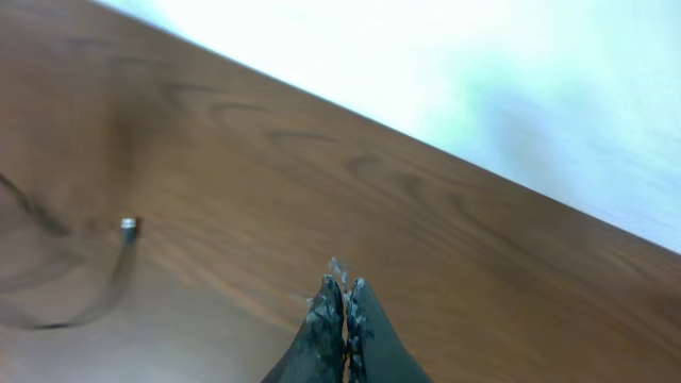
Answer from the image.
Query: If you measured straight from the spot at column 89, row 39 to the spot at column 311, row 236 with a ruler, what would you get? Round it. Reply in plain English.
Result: The direct distance between the spot at column 89, row 39 and the spot at column 311, row 236 works out to 0.53 metres.
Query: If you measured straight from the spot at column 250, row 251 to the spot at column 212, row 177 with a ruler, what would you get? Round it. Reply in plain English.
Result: The direct distance between the spot at column 250, row 251 and the spot at column 212, row 177 works out to 0.13 metres.
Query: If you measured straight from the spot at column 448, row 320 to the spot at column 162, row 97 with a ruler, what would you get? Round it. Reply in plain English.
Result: The direct distance between the spot at column 448, row 320 and the spot at column 162, row 97 works out to 0.55 metres.
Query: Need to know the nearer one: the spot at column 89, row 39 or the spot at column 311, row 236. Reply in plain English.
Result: Of the spot at column 89, row 39 and the spot at column 311, row 236, nearest the camera position is the spot at column 311, row 236.
